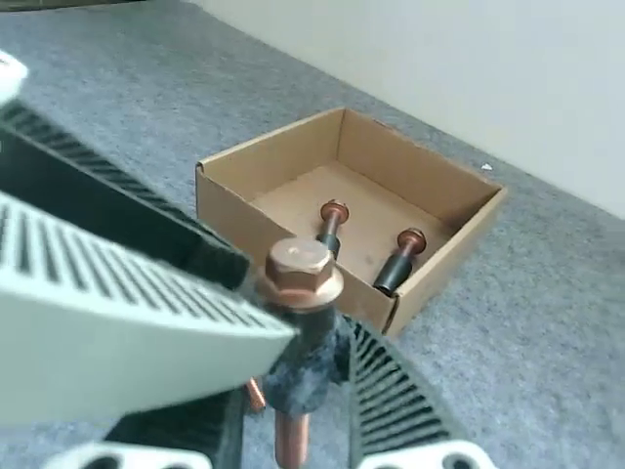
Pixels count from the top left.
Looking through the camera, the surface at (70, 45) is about 488 mm away.
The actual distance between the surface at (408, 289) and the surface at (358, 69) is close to 379 mm.
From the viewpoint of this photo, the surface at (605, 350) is 278 mm away.
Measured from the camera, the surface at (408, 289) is 216 mm away.
